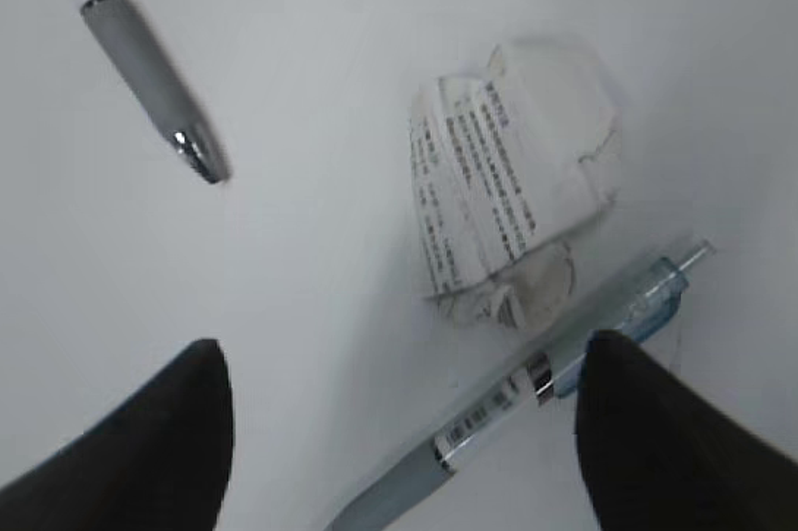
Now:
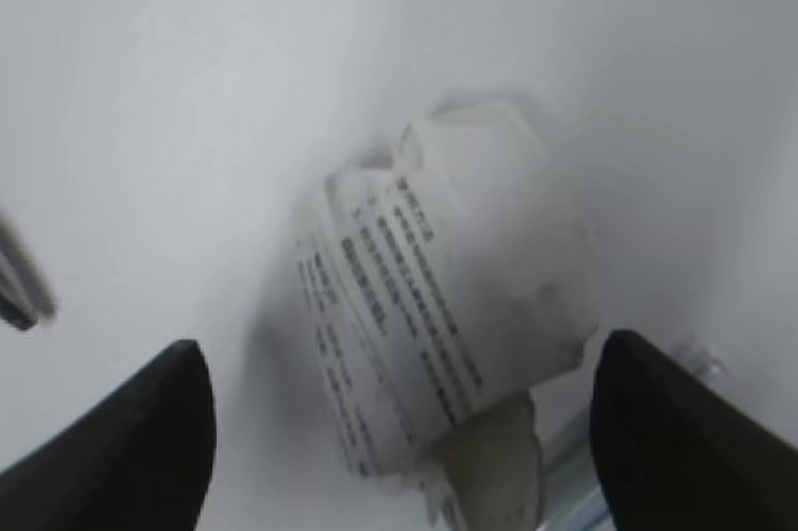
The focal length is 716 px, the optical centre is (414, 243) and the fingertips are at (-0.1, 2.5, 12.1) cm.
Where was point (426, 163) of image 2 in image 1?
[508, 71]
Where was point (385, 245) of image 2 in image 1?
[474, 130]
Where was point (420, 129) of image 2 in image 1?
[505, 48]
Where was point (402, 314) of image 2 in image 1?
[482, 179]
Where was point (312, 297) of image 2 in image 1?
[419, 166]
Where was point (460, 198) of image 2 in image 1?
[530, 96]
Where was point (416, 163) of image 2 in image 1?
[500, 71]
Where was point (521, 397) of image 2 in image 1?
[561, 242]
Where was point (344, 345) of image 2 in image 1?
[441, 196]
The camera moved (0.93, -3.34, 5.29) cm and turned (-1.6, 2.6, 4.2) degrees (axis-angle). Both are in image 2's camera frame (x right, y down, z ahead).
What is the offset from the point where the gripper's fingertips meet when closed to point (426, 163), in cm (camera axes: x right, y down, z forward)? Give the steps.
Same point in image 1: (508, 71)
Lens distortion: small
Without the rotation = (508, 71) rotated by (1.6, -2.6, -4.2) degrees = (462, 45)
Parallax in y = 45 - 163 = -118 px
Pixels from centre = 45 - 243 = -198 px
Depth = (focal length × move down - pixels from centre × move ahead) / parallax = (716 × (-3.34) - (-198) × 5.29) / (-118) = (-2391.44 - (-1047.42)) / (-118) = -1344.02 / (-118) = 11.4 cm
Right of the camera = (x - centre x) × depth / focal length = (426 - 414) × 11.4 / 716 = 0.2 cm
Down from the camera = (y - centre y) × depth / focal length = (163 - 243) × 11.4 / 716 = -1.3 cm
From the fingertips = (right, down, depth) - fingertips = (0.2, -1.3, 11.4) - (-0.1, 2.5, 12.1) = (0.3, -3.8, -0.7) cm
Between the fingers? no
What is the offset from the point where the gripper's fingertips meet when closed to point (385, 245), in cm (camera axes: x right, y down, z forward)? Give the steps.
Same point in image 1: (474, 130)
Lens distortion: small
Without the rotation = (474, 130) rotated by (1.6, -2.6, -4.2) degrees = (432, 107)
Parallax in y = 107 - 245 = -138 px
Pixels from centre = 107 - 243 = -136 px
Depth = (focal length × move down - pixels from centre × move ahead) / parallax = (716 × (-3.34) - (-136) × 5.29) / (-138) = (-2391.44 - (-719.44)) / (-138) = -1672 / (-138) = 12.1 cm
Right of the camera = (x - centre x) × depth / focal length = (385 - 414) × 12.1 / 716 = -0.5 cm
Down from the camera = (y - centre y) × depth / focal length = (245 - 243) × 12.1 / 716 = 0.0 cm
From the fingertips = (right, down, depth) - fingertips = (-0.5, 0.0, 12.1) - (-0.1, 2.5, 12.1) = (-0.4, -2.5, 0.0) cm
Between the fingers? no
